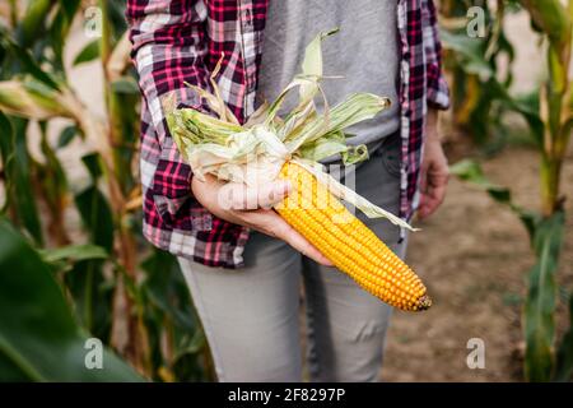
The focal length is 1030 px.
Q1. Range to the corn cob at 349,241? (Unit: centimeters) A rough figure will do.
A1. 112 centimeters

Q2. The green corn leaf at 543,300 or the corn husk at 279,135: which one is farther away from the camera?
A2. the green corn leaf

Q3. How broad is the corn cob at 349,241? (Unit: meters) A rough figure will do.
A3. 0.05 meters

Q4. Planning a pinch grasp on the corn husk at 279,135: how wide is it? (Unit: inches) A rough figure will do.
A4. 7 inches

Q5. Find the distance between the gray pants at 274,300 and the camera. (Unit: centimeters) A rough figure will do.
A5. 138 centimeters

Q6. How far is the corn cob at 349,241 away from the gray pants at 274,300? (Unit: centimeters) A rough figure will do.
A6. 28 centimeters

